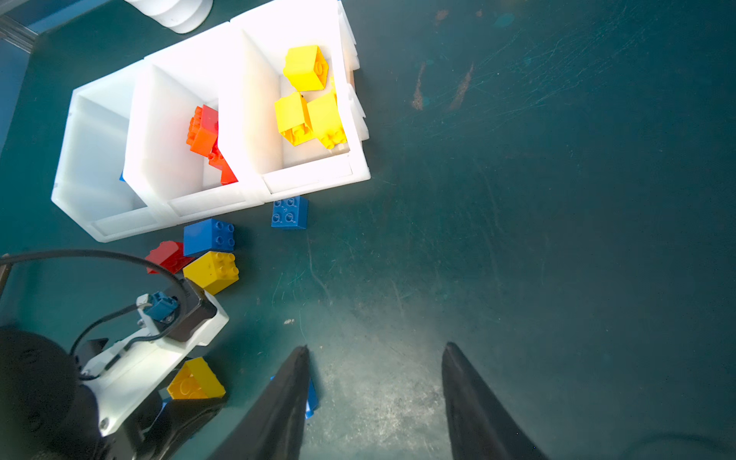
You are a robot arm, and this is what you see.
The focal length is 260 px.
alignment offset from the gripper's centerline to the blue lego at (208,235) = left by 0.175 m / down by 0.061 m
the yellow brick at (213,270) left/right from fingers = left by 0.163 m
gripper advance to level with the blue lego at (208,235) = 0.184 m
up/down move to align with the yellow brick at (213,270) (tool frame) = down by 0.087 m
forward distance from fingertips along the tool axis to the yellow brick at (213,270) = 0.159 m
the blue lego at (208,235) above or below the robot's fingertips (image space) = above
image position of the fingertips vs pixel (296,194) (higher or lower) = lower
